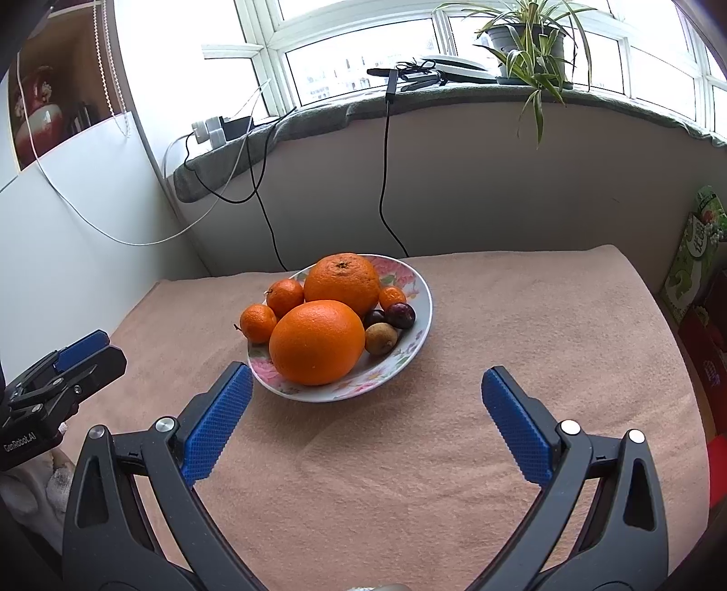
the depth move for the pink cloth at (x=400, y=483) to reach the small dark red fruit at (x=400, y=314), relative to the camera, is farther
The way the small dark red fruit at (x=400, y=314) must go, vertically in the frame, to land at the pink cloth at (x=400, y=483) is down.
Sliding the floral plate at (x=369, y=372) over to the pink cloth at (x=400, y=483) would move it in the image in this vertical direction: down.
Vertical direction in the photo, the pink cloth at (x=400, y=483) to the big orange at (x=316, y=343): up.
